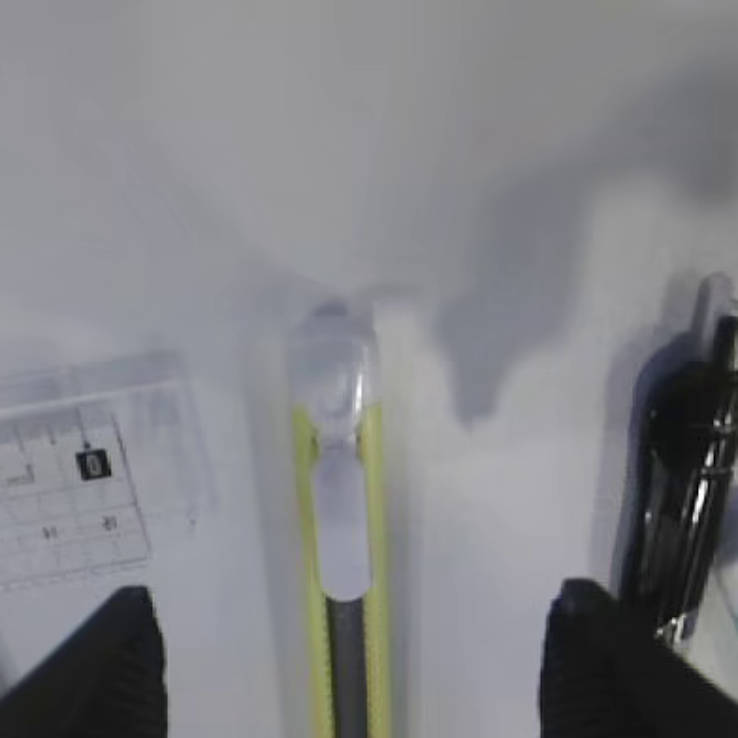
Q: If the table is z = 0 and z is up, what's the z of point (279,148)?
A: 0.0 centimetres
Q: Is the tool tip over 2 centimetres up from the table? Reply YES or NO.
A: YES
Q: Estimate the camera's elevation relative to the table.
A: 14.9 centimetres
